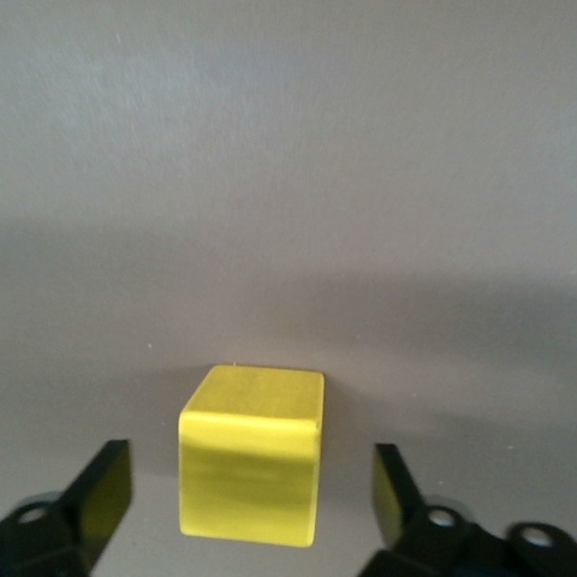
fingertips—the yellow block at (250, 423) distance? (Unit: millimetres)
17 mm
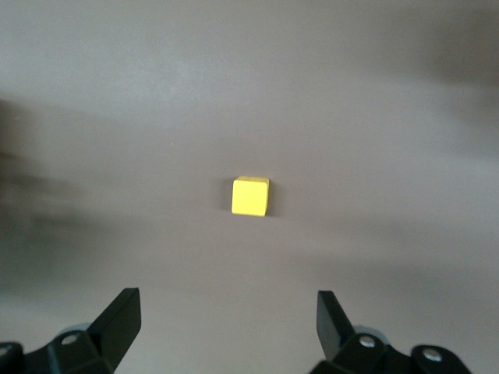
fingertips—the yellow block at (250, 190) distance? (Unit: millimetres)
272 mm
